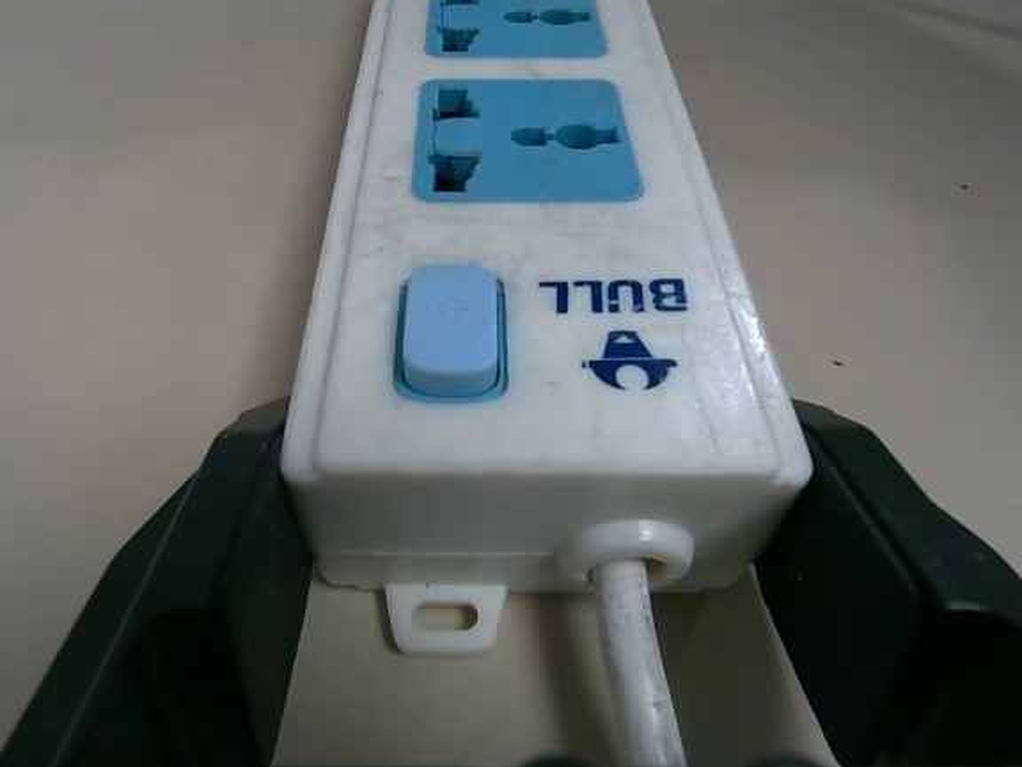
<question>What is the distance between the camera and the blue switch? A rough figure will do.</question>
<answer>79 mm</answer>
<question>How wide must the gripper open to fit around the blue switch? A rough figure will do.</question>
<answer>12 mm</answer>
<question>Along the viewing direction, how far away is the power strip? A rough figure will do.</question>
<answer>78 mm</answer>
